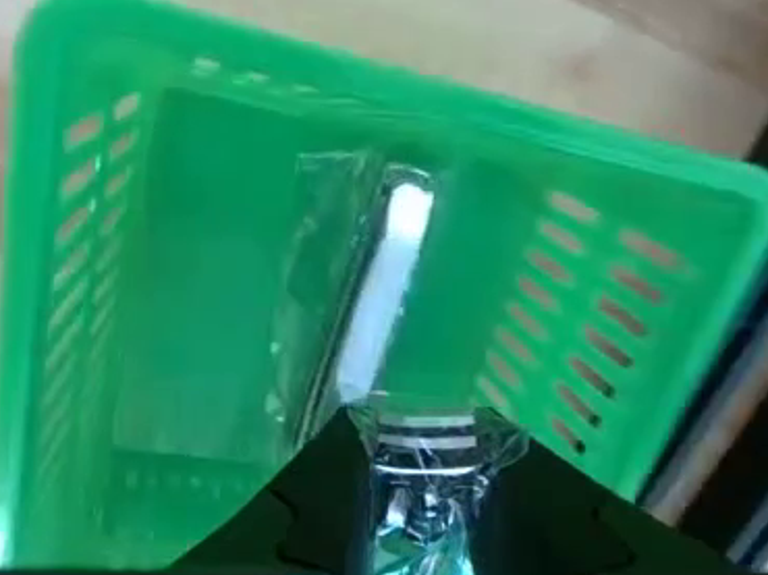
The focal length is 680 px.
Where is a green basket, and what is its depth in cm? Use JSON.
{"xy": [146, 254], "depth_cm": 13.7}
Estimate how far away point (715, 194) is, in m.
0.103
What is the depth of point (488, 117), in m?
0.086
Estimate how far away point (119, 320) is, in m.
0.142
